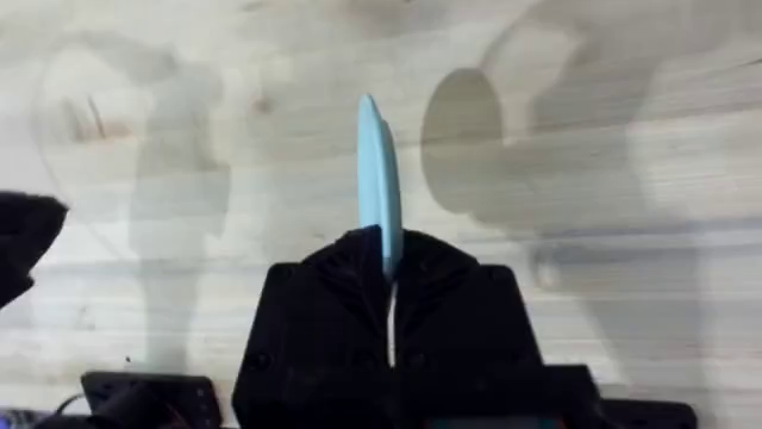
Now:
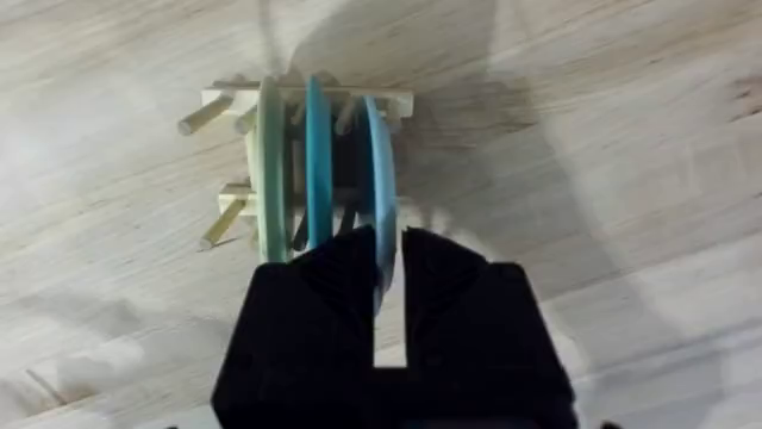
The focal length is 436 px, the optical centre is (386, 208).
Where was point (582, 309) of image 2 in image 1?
[548, 157]
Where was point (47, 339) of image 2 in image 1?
[109, 70]
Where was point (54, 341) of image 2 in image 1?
[113, 74]
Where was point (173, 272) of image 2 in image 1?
[215, 29]
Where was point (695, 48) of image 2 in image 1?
out of view
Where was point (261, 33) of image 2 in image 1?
out of view
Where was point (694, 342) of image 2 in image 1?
[656, 229]
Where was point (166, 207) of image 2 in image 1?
out of view
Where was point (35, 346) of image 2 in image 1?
[100, 75]
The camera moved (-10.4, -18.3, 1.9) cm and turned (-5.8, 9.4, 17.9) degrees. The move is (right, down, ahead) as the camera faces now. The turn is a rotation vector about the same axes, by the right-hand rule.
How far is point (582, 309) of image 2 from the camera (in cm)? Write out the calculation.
Match in image 1: (548, 157)
Lens distortion: small
Without the rotation = (548, 157) rotated by (5.8, -9.4, -17.9) degrees = (445, 79)
Shift in y = 79 - 309 = -230 px
Pixels from centre = 79 - 208 = -129 px
Depth = (focal length * move down - pixels from centre * move ahead) / shift = (436 * (-18.3) - (-129) * 1.9) / (-230) = (-7978.8 - (-245.1)) / (-230) = -7733.7 / (-230) = 33.6 cm
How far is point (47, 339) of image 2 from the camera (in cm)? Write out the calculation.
Match in image 1: (109, 70)
Lens distortion: small
Without the rotation = (109, 70) rotated by (5.8, -9.4, -17.9) degrees = (-58, 119)
Shift in y = 119 - 339 = -220 px
Pixels from centre = 119 - 208 = -89 px
Depth = (focal length * move down - pixels from centre * move ahead) / shift = (436 * (-18.3) - (-89) * 1.9) / (-220) = (-7978.8 - (-169.1)) / (-220) = -7809.7 / (-220) = 35.5 cm
